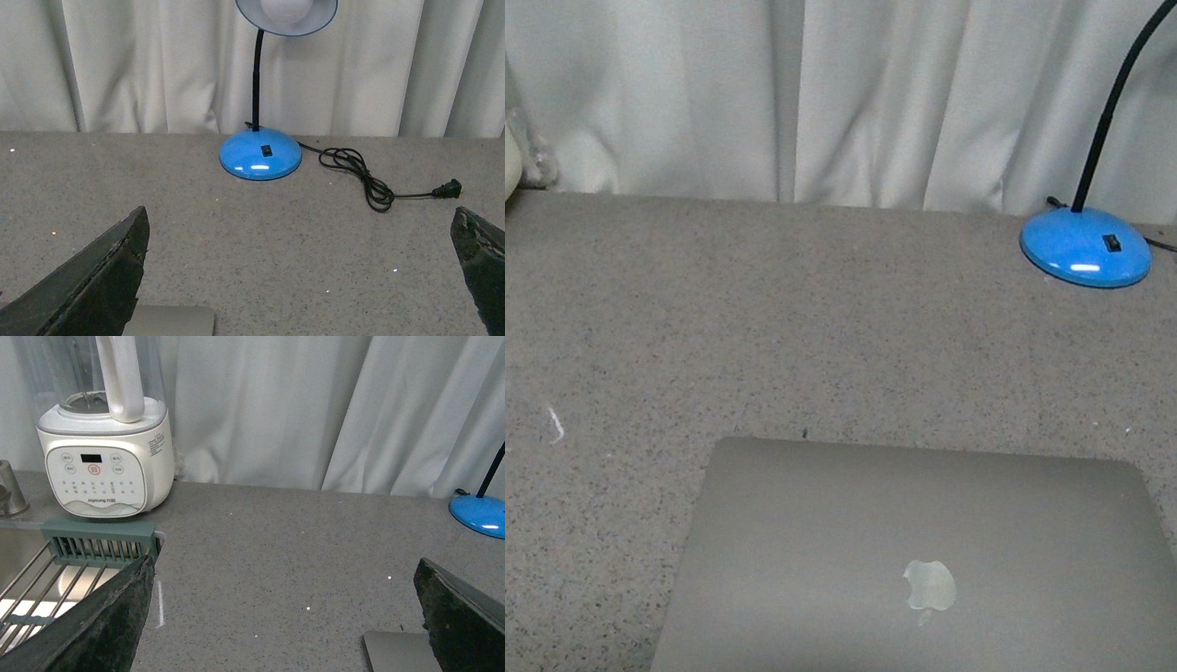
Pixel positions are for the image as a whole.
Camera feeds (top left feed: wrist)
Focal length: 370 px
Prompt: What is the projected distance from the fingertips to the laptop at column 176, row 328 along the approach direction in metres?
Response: Around 0.135 meters.

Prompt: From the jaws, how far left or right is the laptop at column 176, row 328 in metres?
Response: 0.093 meters left.

